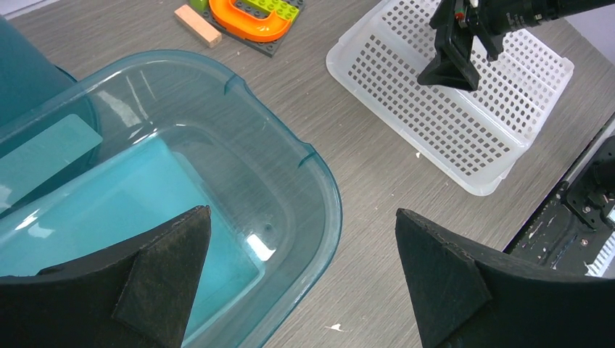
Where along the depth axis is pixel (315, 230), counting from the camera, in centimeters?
27.7 centimeters
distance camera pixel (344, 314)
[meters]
0.397 meters
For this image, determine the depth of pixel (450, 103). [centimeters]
41.4 centimeters
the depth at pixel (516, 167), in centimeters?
51.9 centimeters
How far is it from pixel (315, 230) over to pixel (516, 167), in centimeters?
42.4 centimeters
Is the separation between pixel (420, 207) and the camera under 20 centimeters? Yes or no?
no
